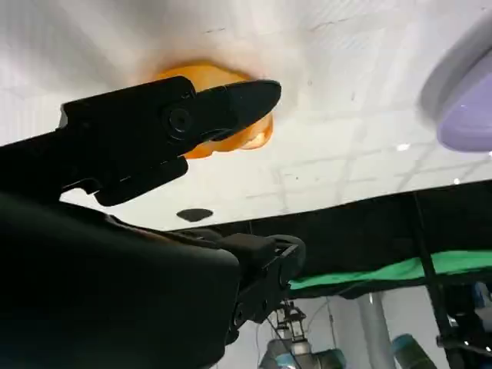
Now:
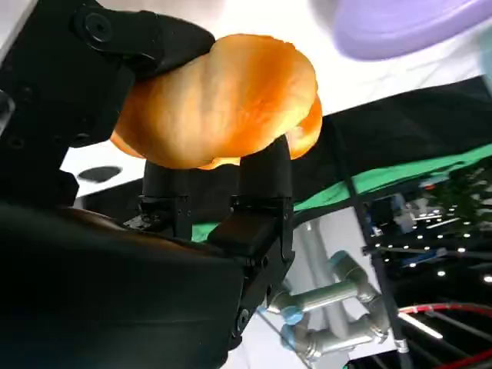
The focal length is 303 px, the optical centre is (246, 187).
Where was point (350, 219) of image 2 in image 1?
[424, 301]
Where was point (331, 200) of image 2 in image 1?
[403, 275]
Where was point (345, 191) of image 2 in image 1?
[420, 269]
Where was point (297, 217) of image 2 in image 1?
[361, 286]
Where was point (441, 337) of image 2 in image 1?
out of view
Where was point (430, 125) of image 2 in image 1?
out of view
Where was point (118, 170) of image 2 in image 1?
[209, 212]
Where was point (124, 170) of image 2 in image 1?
[214, 214]
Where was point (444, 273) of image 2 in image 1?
out of view
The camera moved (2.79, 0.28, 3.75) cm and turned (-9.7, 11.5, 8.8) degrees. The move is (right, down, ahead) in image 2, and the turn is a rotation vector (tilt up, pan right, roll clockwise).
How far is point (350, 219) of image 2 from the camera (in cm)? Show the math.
In image 1: (424, 301)
Lens distortion: small
Without the rotation = (424, 301) rotated by (9.7, -11.5, -8.8) degrees = (354, 218)
Parallax in x = 354 - 350 = 4 px, too small to triangulate
Estimated depth ~ 169.4 cm
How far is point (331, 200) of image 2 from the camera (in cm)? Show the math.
In image 1: (403, 275)
Lens distortion: small
Without the rotation = (403, 275) rotated by (9.7, -11.5, -8.8) degrees = (336, 199)
Parallax in x = 336 - 331 = 5 px, too small to triangulate
Estimated depth ~ 88.8 cm
